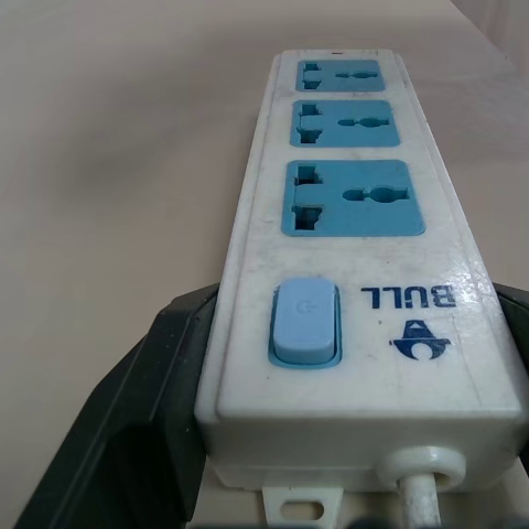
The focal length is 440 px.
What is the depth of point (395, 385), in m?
0.071
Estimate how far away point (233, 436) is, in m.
0.071
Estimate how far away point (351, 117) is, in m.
0.143
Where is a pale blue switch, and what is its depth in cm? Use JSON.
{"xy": [305, 322], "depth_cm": 7.6}
